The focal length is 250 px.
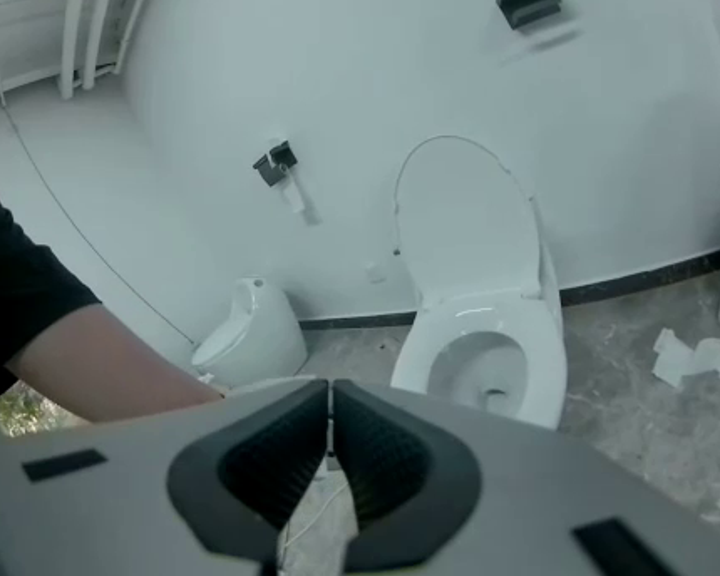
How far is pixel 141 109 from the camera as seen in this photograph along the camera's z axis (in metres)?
1.145

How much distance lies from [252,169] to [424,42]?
0.971 m

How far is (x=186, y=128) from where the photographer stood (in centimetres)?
111.4

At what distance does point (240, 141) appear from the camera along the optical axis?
1.054 metres

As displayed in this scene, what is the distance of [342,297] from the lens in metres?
1.432

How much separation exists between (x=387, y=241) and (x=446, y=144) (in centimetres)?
58.0

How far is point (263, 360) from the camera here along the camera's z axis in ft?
4.227

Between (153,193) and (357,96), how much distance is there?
5.139 ft

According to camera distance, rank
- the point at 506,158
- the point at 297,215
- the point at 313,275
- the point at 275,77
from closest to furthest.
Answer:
the point at 506,158
the point at 275,77
the point at 297,215
the point at 313,275

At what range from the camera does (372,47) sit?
24.96 inches

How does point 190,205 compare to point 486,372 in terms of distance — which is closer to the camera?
point 486,372

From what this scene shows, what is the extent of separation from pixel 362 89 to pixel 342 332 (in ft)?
4.346

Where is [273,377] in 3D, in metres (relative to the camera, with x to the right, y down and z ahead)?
(-0.473, 0.515, 1.353)

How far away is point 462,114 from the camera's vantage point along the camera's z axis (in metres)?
0.688

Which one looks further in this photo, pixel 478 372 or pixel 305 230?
pixel 305 230

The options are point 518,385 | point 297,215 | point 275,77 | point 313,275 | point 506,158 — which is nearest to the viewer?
point 518,385

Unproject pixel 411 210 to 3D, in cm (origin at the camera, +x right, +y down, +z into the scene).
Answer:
(13.7, -20.2, 64.4)

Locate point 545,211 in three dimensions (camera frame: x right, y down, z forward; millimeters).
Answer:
(653, -245, 772)

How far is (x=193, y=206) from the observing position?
1.519 metres

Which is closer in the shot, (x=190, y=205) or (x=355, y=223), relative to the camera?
(x=355, y=223)

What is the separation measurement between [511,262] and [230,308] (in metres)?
1.811

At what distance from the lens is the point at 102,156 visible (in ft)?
3.469

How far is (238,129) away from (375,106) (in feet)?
2.363
